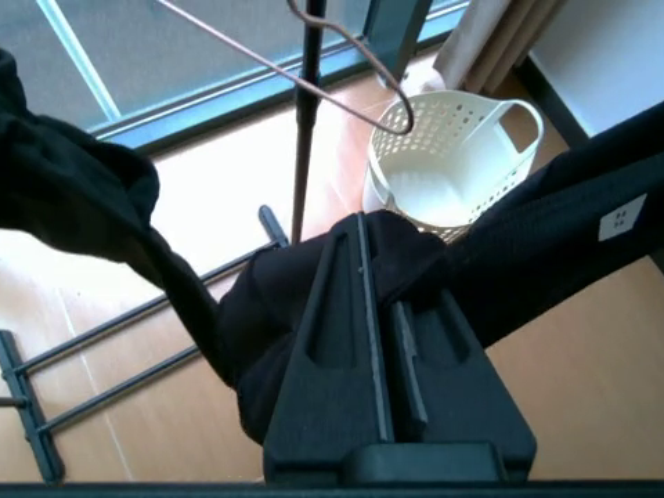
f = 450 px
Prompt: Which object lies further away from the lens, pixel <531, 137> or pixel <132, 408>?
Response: pixel <531, 137>

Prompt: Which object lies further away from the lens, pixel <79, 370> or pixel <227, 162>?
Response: pixel <227, 162>

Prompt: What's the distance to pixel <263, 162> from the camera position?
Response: around 1.39 m

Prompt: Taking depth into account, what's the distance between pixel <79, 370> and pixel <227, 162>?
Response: around 0.70 m

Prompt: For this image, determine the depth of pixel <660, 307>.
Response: around 1.38 m

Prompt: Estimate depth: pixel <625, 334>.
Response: around 1.33 m

